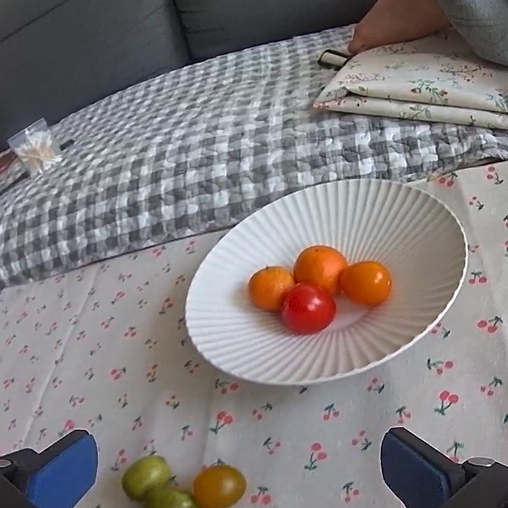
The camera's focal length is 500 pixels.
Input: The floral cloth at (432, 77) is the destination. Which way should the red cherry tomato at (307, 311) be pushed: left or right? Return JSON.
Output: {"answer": "right"}
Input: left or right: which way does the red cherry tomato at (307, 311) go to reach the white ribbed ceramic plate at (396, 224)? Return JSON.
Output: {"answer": "right"}
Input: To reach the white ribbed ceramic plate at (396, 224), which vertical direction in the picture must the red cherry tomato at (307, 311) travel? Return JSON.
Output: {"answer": "up"}
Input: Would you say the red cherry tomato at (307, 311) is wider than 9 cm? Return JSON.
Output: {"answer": false}
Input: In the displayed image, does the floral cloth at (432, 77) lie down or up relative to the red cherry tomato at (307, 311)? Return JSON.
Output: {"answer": "up"}
